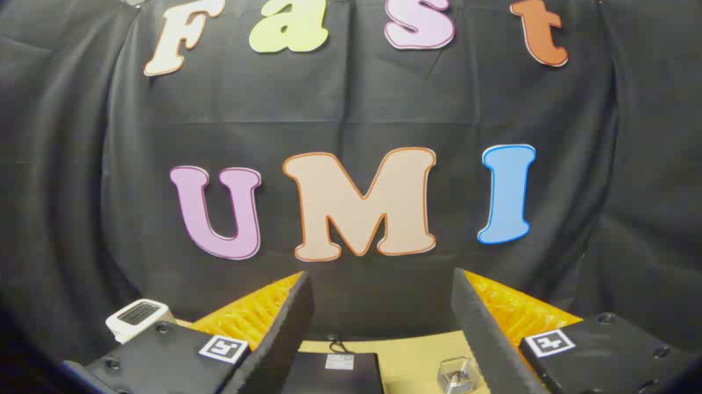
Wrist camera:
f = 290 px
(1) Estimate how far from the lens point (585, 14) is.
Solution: 57.3 centimetres
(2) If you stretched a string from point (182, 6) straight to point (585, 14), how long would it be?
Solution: 150.9 centimetres
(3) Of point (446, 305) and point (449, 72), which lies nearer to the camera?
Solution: point (449, 72)
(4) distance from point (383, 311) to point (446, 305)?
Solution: 18.3 centimetres
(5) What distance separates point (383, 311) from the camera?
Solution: 76.6 centimetres
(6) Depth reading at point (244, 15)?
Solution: 65.8 centimetres
